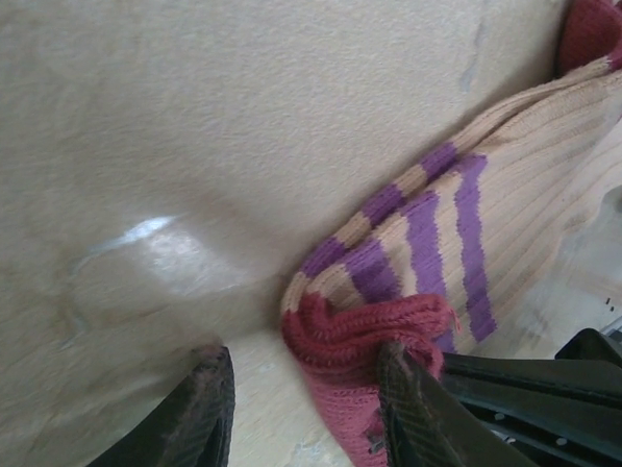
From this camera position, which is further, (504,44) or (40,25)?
(504,44)

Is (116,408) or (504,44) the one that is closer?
(116,408)

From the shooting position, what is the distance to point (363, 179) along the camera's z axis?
0.339 ft

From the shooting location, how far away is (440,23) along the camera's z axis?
0.328 ft

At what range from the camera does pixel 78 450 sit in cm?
8.1

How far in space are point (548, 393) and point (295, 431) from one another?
7.7 centimetres

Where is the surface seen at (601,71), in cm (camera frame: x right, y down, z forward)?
(9.3, -5.2, 13.0)

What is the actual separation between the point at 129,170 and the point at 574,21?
0.148m

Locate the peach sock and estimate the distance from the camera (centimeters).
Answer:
(512, 206), 14.4 centimeters

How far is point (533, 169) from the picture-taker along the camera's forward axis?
0.141 metres

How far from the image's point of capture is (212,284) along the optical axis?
0.086 meters

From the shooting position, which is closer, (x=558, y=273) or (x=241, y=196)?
(x=241, y=196)

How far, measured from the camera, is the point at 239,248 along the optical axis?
3.43 inches

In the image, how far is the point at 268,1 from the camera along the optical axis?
0.233 ft

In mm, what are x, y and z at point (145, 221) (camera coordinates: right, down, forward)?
(-30, -2, 72)

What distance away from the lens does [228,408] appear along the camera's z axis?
8.5 cm

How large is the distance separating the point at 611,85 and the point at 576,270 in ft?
0.505

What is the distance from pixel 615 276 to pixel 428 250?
289mm
